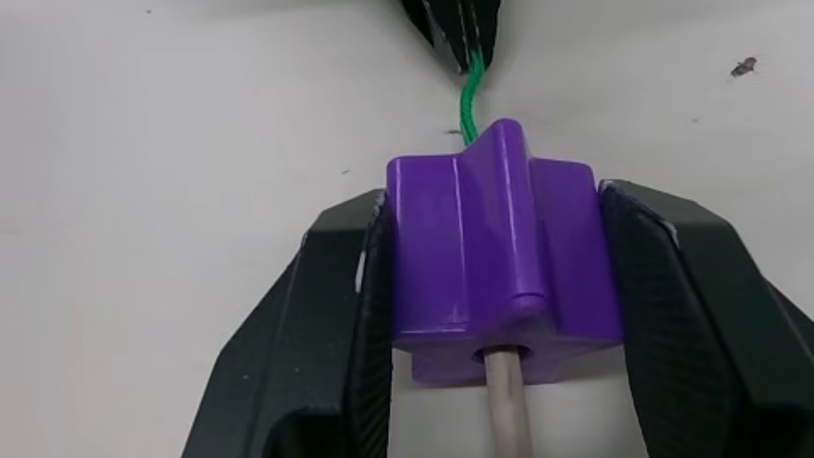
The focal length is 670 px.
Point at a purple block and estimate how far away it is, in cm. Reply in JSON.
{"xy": [500, 254], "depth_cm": 8.3}
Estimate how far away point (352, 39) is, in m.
0.136
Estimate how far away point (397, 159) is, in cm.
9.8
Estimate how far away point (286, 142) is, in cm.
12.3
